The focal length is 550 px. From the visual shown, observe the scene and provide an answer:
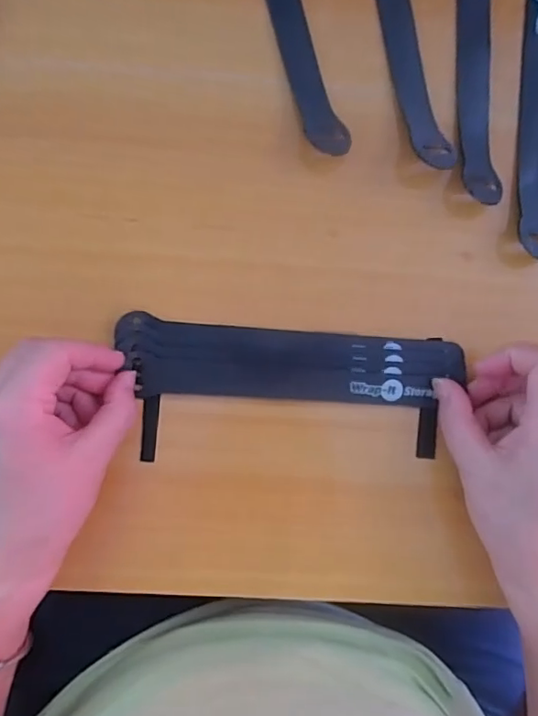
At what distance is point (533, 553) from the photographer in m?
0.27

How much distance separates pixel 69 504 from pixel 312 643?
0.526 feet

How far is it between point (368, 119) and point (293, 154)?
0.05 metres

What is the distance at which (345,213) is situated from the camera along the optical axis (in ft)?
1.09

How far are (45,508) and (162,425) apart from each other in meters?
0.08

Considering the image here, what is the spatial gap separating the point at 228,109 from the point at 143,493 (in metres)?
0.23

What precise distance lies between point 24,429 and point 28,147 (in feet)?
0.57

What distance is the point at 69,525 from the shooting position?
27.1 centimetres

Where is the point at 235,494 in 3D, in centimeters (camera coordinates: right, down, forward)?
(-2.0, 8.2, 32.6)

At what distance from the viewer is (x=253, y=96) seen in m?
0.34

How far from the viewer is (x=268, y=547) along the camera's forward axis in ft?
1.06

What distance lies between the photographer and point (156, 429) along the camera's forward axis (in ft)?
1.04

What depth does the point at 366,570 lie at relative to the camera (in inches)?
12.49

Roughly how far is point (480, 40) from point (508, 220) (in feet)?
0.37

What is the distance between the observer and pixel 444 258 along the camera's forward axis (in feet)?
1.09

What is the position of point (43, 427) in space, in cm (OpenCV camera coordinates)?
(-10.5, 3.2, 25.7)

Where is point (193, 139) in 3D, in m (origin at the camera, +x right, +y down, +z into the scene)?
(-0.043, -0.126, 0.329)

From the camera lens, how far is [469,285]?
1.083 feet
